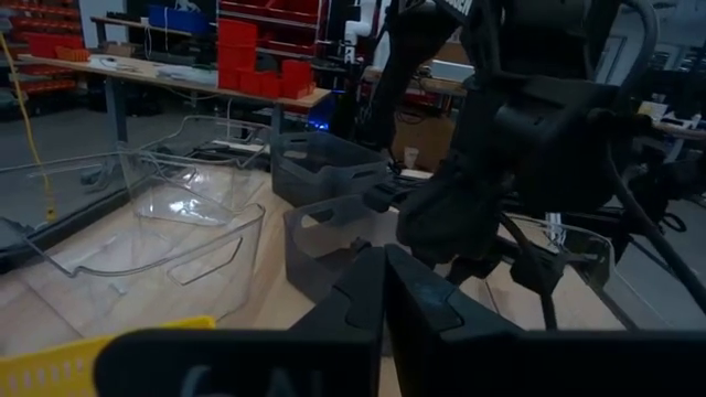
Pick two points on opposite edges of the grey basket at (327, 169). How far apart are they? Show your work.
Actual size: about 20.9 cm
Endpoints: (271, 169), (385, 169)
Apparent size = 385 - 271 = 114 px
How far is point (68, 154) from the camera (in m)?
2.846
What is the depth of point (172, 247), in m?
0.472
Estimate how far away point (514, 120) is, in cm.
22.1
